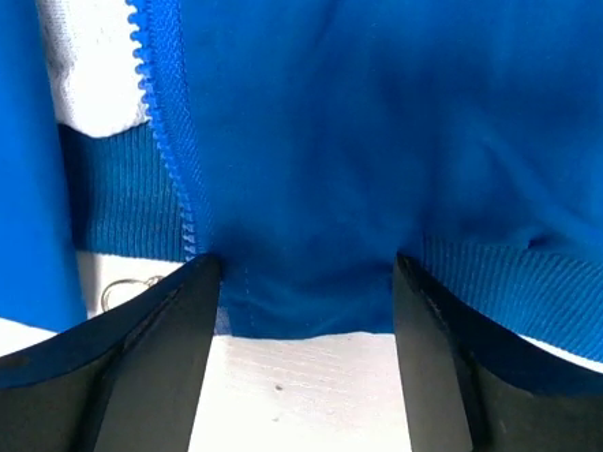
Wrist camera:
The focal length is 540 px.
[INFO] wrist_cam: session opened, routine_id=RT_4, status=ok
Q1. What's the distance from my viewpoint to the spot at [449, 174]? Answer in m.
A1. approximately 0.126 m

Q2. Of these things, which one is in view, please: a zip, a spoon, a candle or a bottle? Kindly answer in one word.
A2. Zip

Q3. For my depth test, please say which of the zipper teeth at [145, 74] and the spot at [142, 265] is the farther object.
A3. the spot at [142, 265]

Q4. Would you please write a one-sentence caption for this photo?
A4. Two dark gripper fingers reach over the edge of a blue garment lying on a pale surface.

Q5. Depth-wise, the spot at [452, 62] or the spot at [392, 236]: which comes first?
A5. the spot at [452, 62]

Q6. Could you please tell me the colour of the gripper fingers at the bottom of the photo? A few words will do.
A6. Black or dark grey.

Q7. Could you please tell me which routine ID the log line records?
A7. The log line records the routine ID RT_4.

